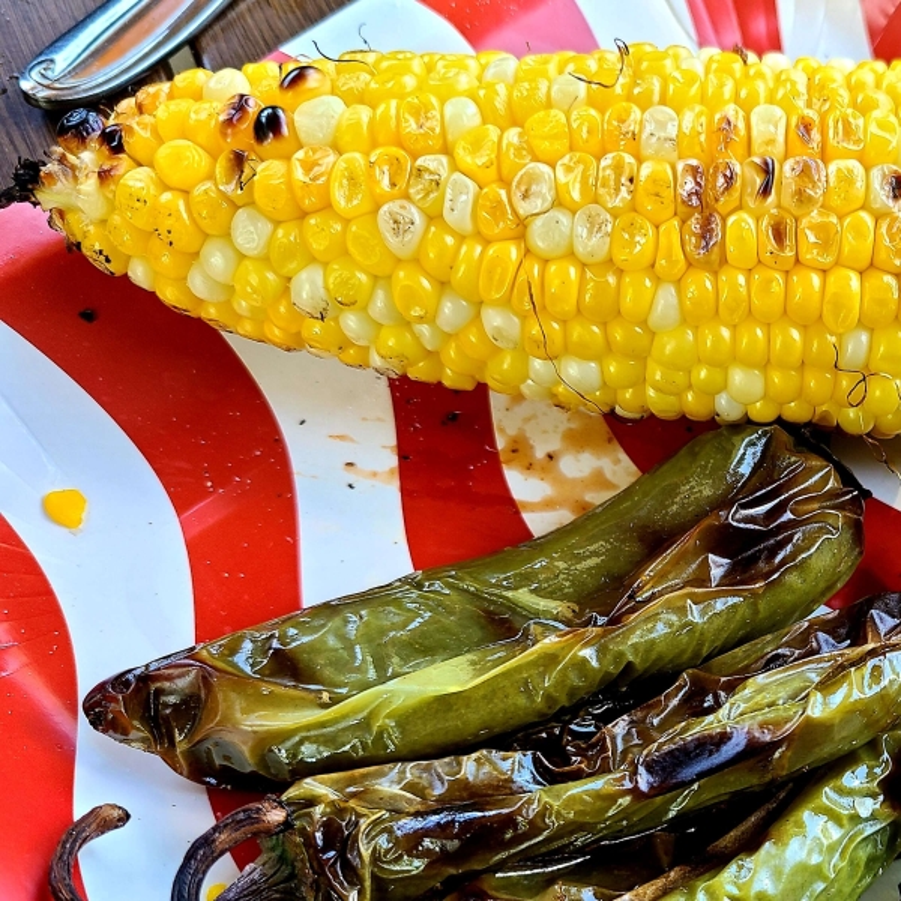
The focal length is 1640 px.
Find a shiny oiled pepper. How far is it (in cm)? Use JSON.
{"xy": [505, 638], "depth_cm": 23.7}
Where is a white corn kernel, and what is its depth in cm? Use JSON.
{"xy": [461, 203], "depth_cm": 22.6}
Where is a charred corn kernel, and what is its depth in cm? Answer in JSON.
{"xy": [313, 177], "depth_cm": 22.8}
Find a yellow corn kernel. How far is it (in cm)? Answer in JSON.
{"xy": [352, 186], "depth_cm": 22.7}
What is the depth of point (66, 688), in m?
0.24
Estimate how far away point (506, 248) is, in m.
0.23
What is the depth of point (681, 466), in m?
0.25
